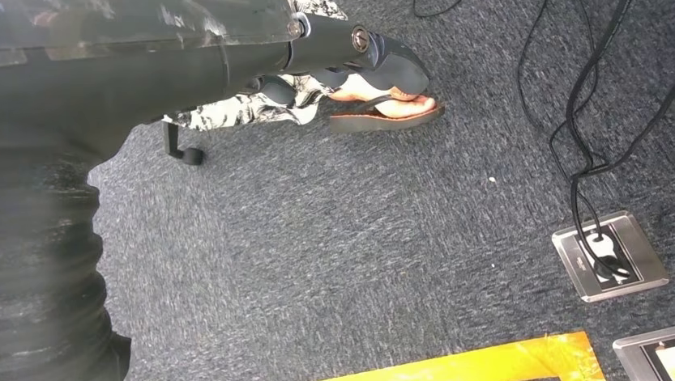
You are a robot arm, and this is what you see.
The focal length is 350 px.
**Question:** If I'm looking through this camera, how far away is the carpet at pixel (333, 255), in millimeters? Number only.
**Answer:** 737

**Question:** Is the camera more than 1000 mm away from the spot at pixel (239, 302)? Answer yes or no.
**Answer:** No.

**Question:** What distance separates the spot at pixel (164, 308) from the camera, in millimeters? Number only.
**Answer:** 968

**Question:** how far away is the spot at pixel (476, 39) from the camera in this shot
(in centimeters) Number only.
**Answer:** 65.0

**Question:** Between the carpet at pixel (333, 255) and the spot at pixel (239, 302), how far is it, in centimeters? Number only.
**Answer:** 28.3

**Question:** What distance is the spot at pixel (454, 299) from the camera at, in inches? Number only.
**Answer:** 24.3

